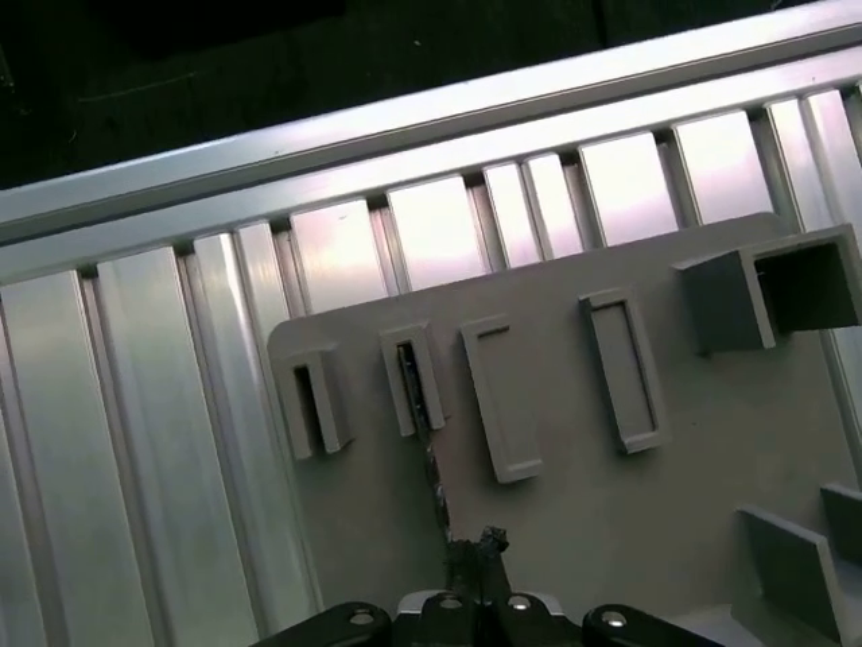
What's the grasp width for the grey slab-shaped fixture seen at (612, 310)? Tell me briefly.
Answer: I'd say 0.8 in.
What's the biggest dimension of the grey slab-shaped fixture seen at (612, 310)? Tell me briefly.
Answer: I'd put the grey slab-shaped fixture seen at (612, 310) at 2.3 in.
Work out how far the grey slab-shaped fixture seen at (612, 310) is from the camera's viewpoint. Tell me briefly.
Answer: Maybe 7.7 in.
